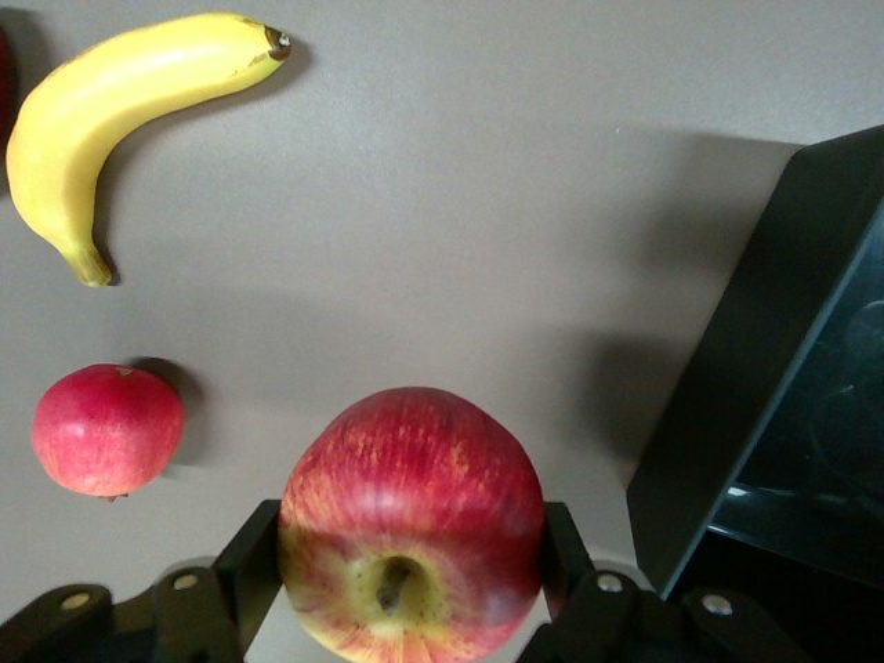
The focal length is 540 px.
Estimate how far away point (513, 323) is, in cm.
31.1
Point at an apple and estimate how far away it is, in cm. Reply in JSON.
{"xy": [412, 504], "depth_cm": 12.4}
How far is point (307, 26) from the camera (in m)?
0.279
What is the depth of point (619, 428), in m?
0.322
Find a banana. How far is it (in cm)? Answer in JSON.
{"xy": [158, 69], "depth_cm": 26.1}
